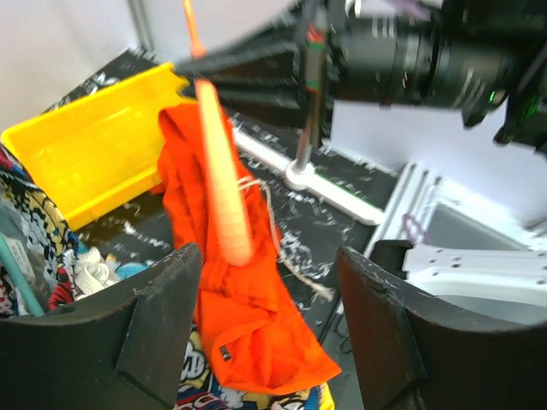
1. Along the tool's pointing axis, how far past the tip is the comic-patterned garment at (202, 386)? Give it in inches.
1.3
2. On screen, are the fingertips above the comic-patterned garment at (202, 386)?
yes
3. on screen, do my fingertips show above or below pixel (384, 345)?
above
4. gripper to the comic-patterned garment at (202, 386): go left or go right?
left
